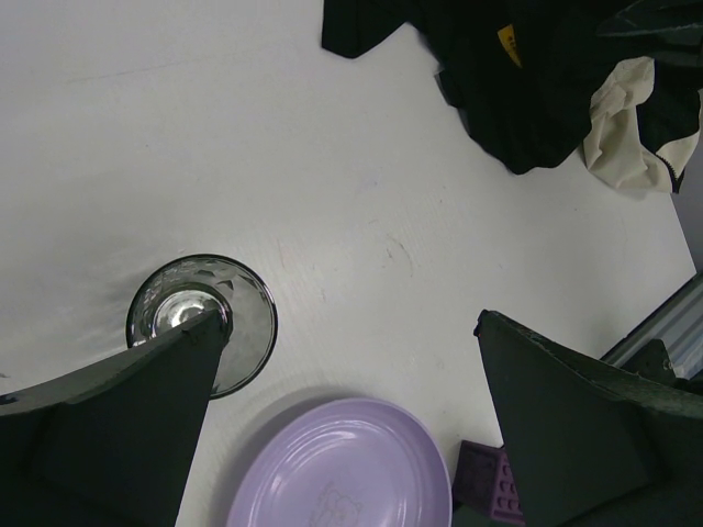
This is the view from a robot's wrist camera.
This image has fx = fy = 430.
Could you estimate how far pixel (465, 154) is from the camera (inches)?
18.2
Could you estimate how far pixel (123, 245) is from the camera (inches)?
12.0
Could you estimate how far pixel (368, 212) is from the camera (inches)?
15.8
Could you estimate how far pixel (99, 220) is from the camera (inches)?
11.8
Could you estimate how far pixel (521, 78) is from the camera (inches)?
17.2
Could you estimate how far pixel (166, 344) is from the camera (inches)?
4.3
